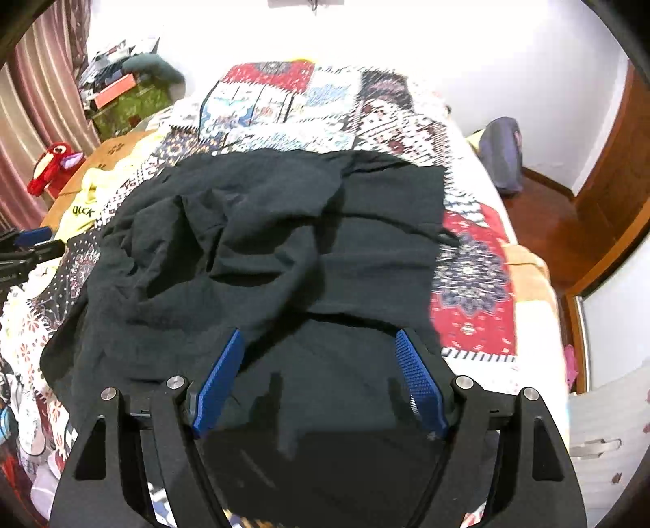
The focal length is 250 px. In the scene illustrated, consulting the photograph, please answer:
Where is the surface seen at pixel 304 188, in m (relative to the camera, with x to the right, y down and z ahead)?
(-0.011, -0.075, 0.229)

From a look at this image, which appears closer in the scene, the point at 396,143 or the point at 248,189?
the point at 248,189

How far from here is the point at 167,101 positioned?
127.4 cm

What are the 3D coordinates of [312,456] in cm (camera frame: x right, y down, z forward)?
(-0.3, 12.5, 13.3)

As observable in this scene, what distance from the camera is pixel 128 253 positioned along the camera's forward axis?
197 mm

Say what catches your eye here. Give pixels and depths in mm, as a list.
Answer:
- bed [471, 285]: 252 mm

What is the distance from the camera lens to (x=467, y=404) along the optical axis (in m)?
0.06

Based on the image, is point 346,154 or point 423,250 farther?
point 346,154

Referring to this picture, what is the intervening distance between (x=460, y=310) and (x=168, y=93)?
2088 millimetres

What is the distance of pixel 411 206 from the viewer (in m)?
0.27

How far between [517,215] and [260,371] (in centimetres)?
150.7

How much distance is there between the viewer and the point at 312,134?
375mm

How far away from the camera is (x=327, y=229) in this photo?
0.829 feet

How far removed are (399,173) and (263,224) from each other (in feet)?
0.62

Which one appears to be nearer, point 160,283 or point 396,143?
point 160,283

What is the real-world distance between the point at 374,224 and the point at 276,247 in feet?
0.37

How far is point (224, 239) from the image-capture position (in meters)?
0.19

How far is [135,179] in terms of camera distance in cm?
43.8
